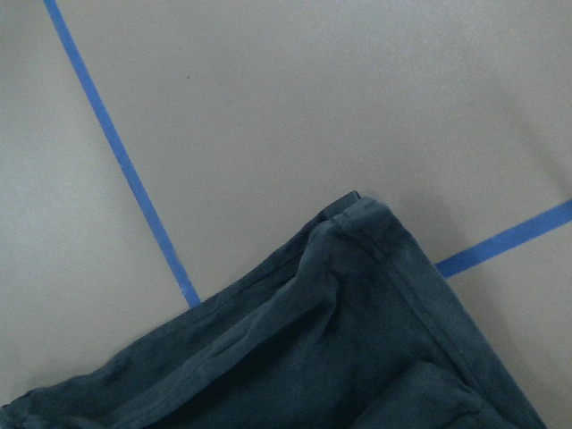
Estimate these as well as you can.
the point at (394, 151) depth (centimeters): 23.7
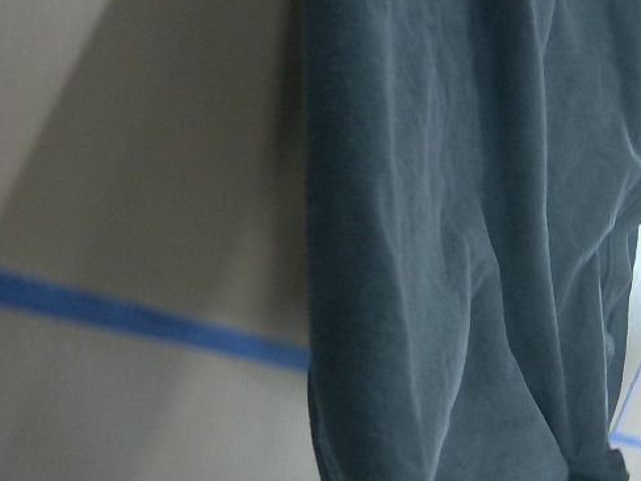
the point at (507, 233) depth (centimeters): 28.0
